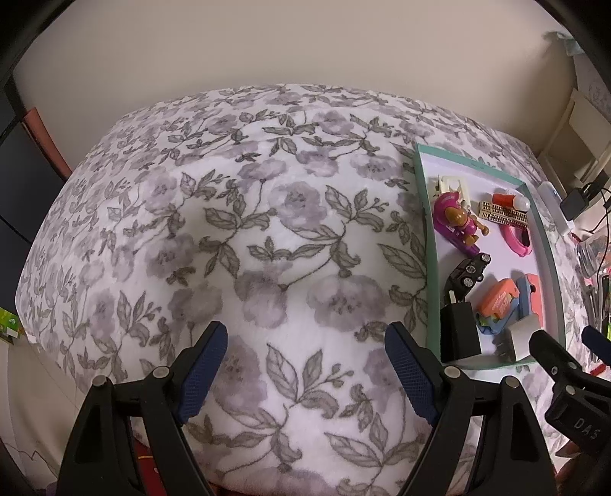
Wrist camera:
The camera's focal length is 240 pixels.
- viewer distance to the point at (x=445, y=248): 23.6 cm
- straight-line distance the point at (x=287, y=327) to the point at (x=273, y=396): 6.7 cm
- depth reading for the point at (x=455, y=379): 6.4 cm
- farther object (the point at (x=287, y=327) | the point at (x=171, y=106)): the point at (x=171, y=106)
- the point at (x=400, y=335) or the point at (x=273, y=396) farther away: the point at (x=273, y=396)
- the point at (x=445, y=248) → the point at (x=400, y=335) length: 18.8 cm
